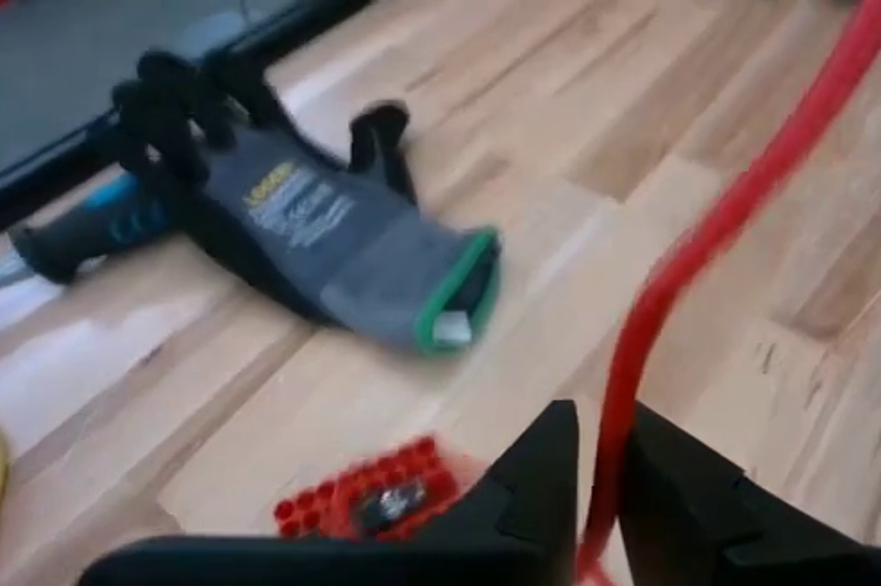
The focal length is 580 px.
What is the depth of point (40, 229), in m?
0.28
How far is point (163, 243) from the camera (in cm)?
31.1
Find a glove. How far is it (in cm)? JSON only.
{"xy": [311, 224], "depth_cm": 29.0}
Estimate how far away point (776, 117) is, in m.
0.35
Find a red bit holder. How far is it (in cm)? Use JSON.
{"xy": [315, 511], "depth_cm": 21.1}
